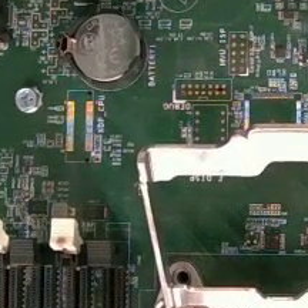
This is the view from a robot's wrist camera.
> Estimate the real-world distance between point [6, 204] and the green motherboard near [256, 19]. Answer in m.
The distance is about 0.092 m.
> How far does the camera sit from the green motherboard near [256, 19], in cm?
Maybe 17.0 cm.
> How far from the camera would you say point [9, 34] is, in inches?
It's roughly 7.2 in from the lens.
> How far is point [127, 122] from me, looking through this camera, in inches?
Its depth is about 6.8 in.
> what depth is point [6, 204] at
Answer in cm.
That's 17.4 cm.
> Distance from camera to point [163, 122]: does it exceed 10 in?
no
